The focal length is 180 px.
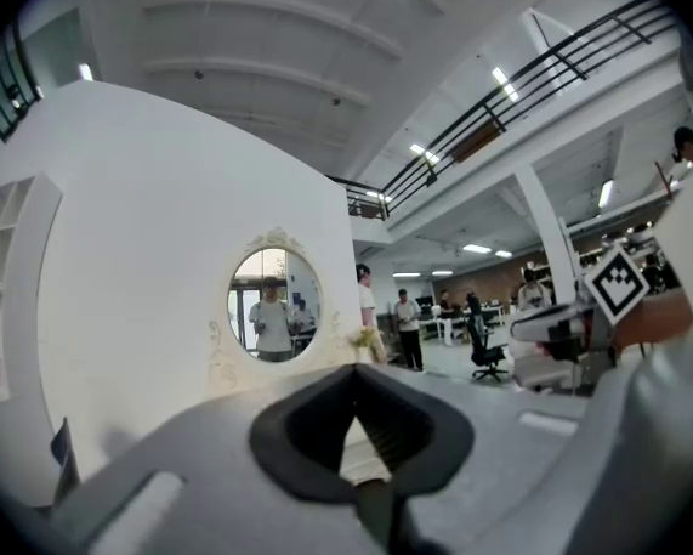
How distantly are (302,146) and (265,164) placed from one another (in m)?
4.213

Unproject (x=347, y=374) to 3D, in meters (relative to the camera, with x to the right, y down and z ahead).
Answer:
(0.001, 0.054, 0.096)

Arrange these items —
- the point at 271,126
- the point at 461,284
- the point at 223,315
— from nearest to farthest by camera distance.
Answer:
the point at 223,315
the point at 271,126
the point at 461,284

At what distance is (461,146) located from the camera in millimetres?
2216

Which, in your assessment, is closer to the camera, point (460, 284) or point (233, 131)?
point (233, 131)

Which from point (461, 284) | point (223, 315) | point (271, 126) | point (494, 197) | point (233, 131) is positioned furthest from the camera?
point (461, 284)

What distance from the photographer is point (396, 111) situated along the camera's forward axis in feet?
9.662

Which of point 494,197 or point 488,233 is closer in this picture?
point 494,197

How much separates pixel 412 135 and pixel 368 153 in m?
1.170

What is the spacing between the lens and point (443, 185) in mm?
2298

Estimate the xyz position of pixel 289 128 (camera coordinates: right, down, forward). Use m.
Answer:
(-1.387, -3.623, 3.606)

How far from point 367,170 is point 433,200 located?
2.759 metres

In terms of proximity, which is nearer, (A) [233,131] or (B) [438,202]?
(A) [233,131]

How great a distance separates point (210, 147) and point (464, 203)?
2.858 metres

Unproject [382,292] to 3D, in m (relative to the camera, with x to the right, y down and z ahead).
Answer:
(0.934, 0.375, 4.638)

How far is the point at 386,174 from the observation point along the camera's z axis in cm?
469.3

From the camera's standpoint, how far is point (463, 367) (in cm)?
322.5

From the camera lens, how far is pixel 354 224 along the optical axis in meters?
3.181

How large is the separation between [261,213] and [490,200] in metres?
3.480

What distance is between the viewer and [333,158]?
4684 millimetres

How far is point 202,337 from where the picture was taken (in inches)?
26.42

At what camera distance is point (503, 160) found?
154.4cm

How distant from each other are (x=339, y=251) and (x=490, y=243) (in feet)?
17.763
